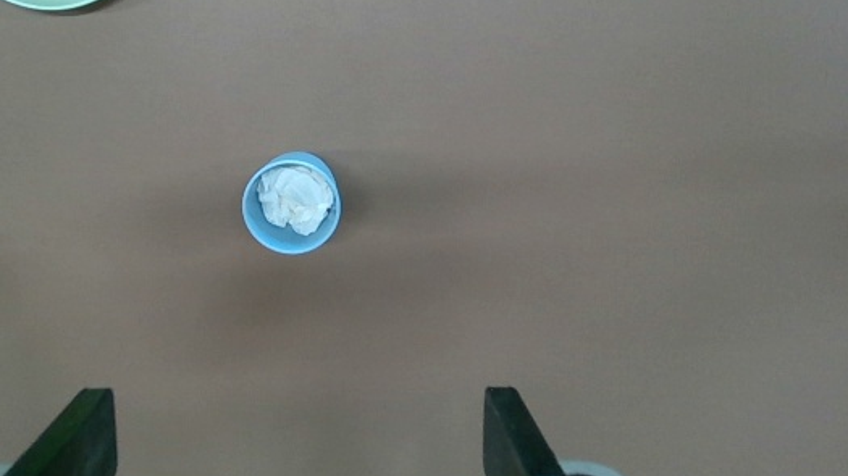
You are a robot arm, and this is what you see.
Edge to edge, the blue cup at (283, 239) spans 8.5 centimetres.
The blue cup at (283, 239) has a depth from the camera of 54.2 centimetres.
